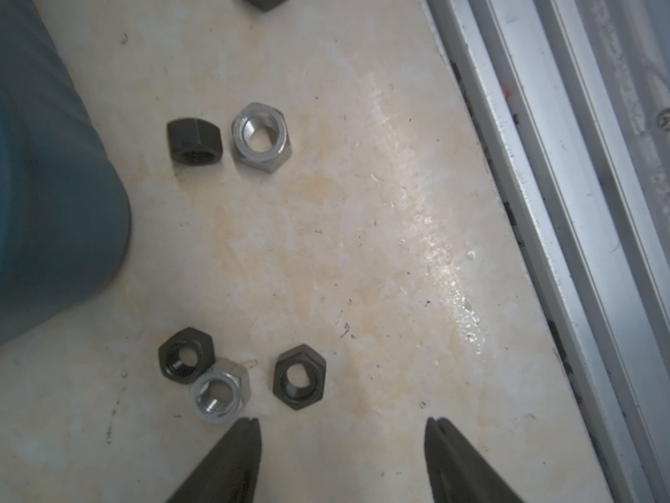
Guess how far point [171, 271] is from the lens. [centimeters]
13.4 centimeters.
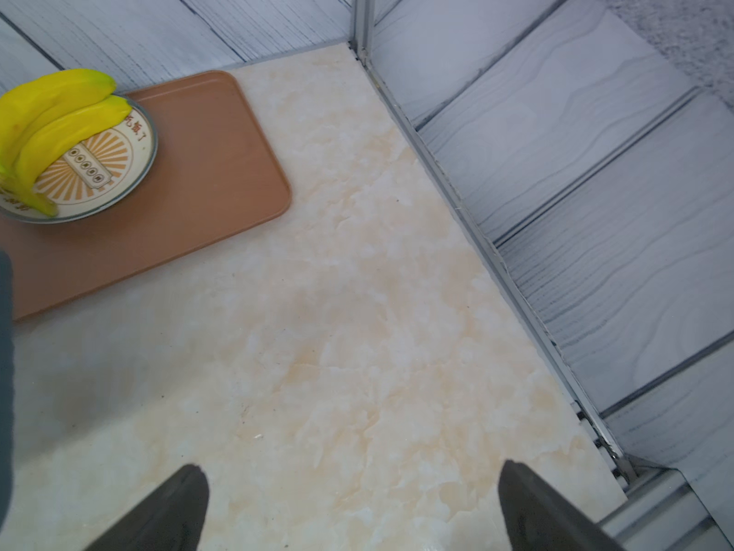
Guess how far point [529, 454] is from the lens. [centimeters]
31.6 centimeters.
